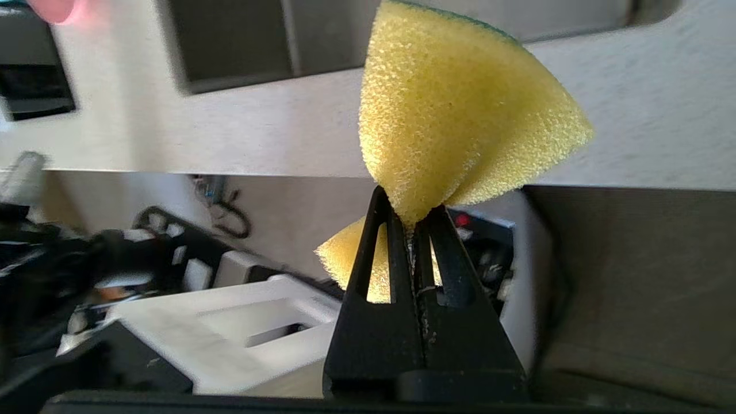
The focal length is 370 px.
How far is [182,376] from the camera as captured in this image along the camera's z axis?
23.4 cm

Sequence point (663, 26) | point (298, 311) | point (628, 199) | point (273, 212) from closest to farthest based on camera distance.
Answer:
point (663, 26) < point (298, 311) < point (628, 199) < point (273, 212)

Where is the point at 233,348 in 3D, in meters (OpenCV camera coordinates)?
(-0.105, 0.112, 0.285)

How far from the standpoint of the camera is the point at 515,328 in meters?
0.99

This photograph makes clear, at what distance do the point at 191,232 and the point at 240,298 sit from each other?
259 mm

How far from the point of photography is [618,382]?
112.2 centimetres

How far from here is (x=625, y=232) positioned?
3.344ft

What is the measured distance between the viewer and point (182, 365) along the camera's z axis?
24.0 cm

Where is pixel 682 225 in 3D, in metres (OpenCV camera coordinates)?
(0.815, 0.057, 0.947)

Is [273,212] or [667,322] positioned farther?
[273,212]

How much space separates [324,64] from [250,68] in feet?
0.44

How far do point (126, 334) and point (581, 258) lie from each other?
116.4cm

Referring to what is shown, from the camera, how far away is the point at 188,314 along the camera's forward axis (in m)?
0.31

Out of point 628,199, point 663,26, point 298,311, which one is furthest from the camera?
point 628,199

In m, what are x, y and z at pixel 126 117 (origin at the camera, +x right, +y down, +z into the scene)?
(-0.361, -0.129, 0.545)

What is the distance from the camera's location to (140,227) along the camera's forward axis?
601 mm

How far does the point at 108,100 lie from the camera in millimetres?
559

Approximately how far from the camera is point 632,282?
1.04 metres

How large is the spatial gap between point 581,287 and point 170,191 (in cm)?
206.8

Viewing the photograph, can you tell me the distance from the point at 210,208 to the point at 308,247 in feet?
2.15

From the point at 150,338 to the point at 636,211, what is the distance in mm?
1149

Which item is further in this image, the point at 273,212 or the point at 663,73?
the point at 273,212

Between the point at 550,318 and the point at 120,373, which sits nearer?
the point at 120,373
